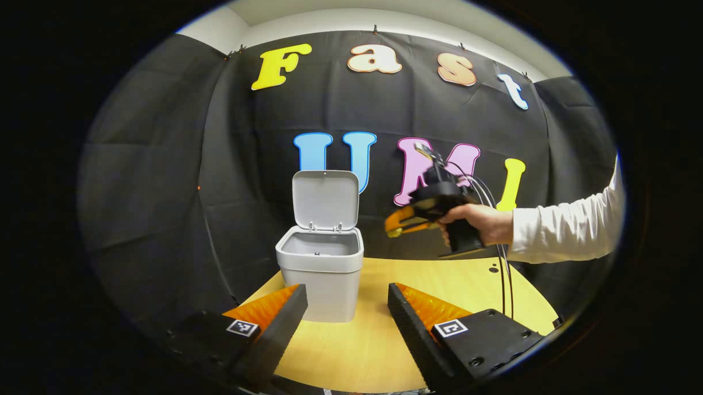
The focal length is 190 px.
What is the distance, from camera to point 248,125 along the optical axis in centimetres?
71.4

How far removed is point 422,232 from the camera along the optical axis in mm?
779

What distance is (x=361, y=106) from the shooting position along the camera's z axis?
0.652 metres

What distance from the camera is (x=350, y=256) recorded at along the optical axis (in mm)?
380

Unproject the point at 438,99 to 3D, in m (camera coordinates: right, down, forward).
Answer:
(0.360, -0.471, 0.602)

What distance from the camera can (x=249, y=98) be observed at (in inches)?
26.93

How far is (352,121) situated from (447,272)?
84.7 cm

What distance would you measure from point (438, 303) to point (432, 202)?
7.77 inches

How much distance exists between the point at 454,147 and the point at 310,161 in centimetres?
59.7

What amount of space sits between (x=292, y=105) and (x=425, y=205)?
0.725 meters

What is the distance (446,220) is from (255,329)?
0.985 feet

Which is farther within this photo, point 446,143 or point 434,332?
point 446,143

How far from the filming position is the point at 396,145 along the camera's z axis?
673mm

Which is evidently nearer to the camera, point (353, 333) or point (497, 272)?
point (353, 333)

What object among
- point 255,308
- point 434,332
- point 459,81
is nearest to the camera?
point 434,332

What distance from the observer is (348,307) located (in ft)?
1.385

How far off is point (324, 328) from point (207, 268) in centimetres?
66.0

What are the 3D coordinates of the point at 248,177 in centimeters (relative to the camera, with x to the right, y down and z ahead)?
(-49.4, -11.5, 77.6)

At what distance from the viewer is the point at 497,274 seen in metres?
0.591

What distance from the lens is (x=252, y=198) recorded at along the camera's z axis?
0.814 m

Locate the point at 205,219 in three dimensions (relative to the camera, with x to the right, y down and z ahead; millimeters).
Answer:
(-688, 109, 656)

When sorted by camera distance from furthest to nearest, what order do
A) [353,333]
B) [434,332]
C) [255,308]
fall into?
[353,333]
[255,308]
[434,332]

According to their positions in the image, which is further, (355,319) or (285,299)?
(355,319)
